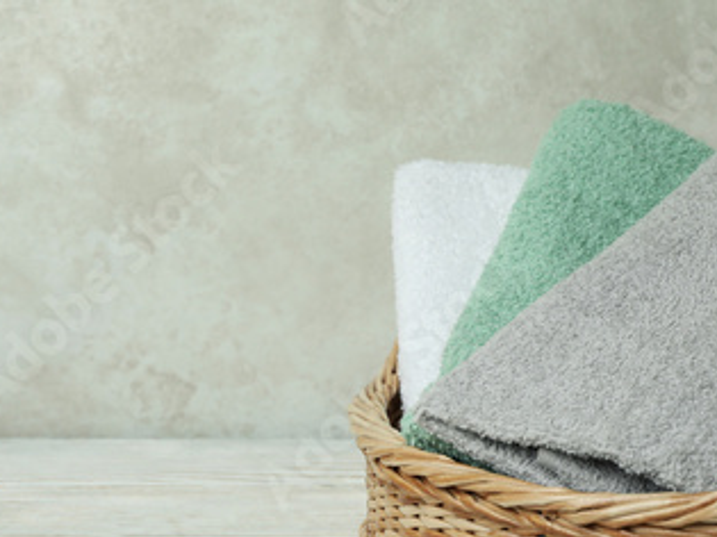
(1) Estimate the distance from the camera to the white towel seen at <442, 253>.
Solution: Depth: 0.985m.
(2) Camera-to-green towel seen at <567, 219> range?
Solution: The camera is 0.948m from the green towel seen at <567, 219>.
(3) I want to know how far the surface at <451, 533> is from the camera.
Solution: I'd estimate 0.850m.
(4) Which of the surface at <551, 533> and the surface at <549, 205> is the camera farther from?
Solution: The surface at <549, 205> is the farther one.
